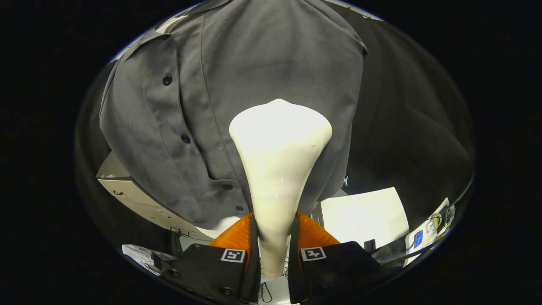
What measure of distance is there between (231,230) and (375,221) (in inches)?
33.01

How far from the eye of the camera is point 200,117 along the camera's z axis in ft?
0.494

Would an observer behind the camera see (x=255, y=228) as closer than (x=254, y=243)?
No

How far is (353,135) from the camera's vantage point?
3.106 feet

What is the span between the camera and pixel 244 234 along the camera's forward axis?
91 millimetres

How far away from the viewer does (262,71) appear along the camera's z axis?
128 mm

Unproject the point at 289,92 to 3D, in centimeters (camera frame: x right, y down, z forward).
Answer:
(1.7, -8.3, 14.5)

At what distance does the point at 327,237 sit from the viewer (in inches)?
3.09

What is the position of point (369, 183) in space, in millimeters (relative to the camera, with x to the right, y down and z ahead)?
(935, 331, 1073)

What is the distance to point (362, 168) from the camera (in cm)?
107.6

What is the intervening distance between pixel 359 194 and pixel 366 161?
482 millimetres

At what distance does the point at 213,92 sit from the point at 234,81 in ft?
0.097

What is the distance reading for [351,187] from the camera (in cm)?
124.7

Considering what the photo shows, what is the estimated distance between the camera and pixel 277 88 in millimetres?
142

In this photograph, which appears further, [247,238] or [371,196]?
[371,196]

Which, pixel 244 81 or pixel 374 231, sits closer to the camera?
pixel 244 81

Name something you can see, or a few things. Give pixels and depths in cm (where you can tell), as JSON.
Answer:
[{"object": "button placket", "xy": [186, 139]}, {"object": "grey shirt", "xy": [237, 85], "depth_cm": 13.5}, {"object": "cream-white garment steamer", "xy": [279, 161], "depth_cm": 11.8}, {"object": "pale box-like cabinet", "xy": [136, 197]}, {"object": "white sheet", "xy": [364, 216], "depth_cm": 56.4}]

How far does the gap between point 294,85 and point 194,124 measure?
140 millimetres
